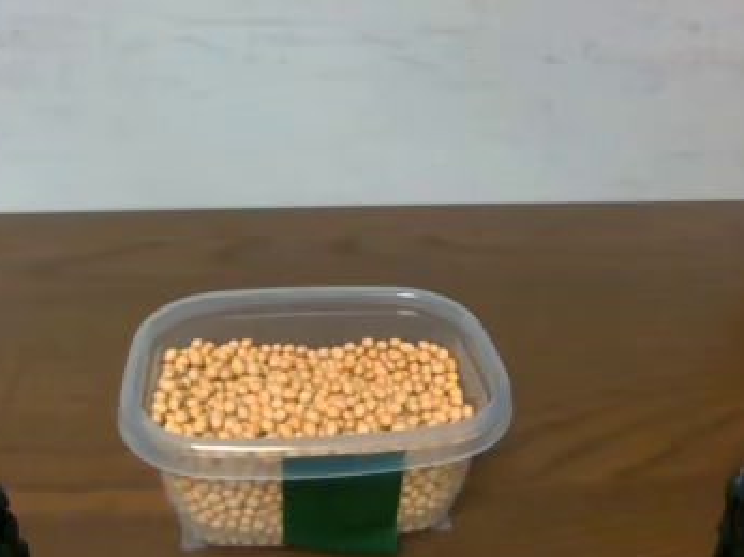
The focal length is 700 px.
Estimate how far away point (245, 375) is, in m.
0.317
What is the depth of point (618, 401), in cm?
40.7
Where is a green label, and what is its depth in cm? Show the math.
Pixel: (341, 508)
Opposite edges: (284, 503), (397, 503)
Span in the image = 397 − 284 = 113 px
Physical span ≈ 4.5 cm
Distance = focal length × physical span ÷ span in the image = 700 × 4.5 ÷ 113 = 27.9 cm
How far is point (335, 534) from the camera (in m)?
0.291
